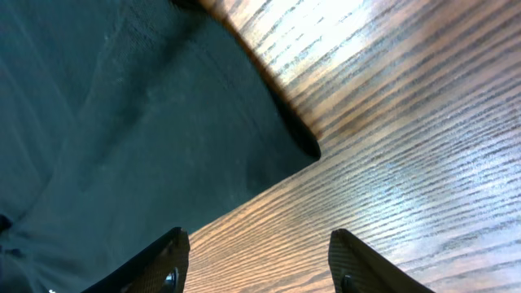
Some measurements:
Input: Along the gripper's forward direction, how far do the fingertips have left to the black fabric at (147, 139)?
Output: 3.3 inches
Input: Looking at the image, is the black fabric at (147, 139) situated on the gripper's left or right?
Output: left
